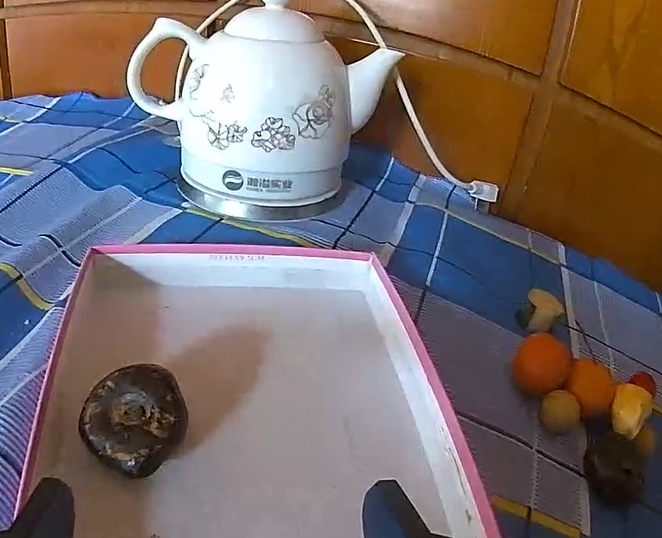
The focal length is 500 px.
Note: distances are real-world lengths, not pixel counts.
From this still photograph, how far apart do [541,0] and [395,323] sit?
1.307 ft

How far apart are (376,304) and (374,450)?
108 mm

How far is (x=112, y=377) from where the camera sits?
0.199 m

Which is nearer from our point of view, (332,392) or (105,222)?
(332,392)

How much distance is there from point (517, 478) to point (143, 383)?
0.201 meters

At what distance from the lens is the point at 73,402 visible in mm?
209

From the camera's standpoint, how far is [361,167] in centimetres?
55.4

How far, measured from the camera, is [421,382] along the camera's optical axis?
9.92 inches

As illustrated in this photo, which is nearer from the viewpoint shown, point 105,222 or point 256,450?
point 256,450

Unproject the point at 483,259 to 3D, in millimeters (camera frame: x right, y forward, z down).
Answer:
(137, 431, -12)

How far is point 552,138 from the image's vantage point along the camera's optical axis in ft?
1.651

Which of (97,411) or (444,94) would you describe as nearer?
(97,411)

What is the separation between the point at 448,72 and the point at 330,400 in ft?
1.320

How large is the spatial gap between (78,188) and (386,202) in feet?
0.952

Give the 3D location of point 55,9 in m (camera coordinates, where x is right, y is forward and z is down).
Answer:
(-0.363, 0.569, -0.400)

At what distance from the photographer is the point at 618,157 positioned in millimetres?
484

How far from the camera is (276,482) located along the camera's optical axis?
0.671 feet

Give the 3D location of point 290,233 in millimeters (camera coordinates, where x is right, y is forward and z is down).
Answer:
(-32, 393, -28)

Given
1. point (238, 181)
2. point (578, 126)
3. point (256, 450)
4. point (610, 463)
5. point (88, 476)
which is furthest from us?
point (578, 126)

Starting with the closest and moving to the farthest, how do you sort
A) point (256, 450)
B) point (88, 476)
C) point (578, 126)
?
1. point (88, 476)
2. point (256, 450)
3. point (578, 126)

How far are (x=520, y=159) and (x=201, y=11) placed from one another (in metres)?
0.406

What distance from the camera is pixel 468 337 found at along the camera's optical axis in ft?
1.085

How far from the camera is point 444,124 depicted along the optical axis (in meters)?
0.535
